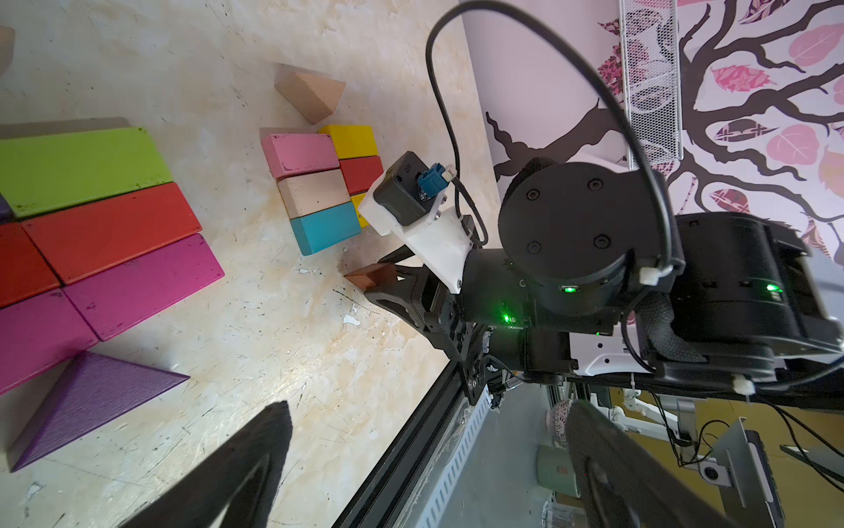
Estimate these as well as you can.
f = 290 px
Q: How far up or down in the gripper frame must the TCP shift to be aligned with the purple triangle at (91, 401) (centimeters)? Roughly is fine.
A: Down: 2 centimeters
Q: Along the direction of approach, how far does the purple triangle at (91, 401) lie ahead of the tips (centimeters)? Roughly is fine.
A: 2 centimeters
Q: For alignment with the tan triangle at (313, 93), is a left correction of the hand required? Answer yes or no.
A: Yes
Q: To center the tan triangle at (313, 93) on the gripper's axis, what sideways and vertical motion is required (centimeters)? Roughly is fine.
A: Left: 9 centimeters and up: 9 centimeters
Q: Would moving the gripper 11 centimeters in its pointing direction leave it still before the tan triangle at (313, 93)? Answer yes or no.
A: Yes
